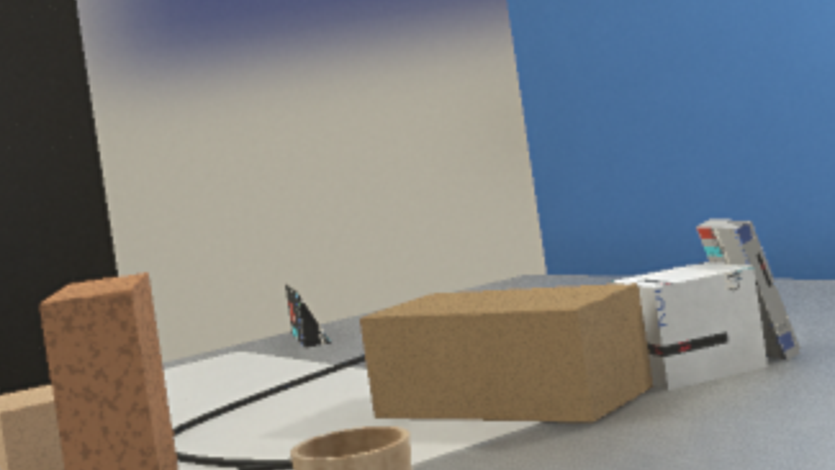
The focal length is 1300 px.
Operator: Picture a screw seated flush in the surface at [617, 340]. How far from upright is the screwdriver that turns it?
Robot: approx. 90 degrees
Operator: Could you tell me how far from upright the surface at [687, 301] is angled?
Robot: approx. 0 degrees
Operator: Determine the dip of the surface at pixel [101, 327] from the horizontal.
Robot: approx. 90 degrees
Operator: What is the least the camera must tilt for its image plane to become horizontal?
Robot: approx. 85 degrees
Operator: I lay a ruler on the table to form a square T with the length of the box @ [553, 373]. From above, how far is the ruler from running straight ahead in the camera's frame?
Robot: approx. 35 degrees
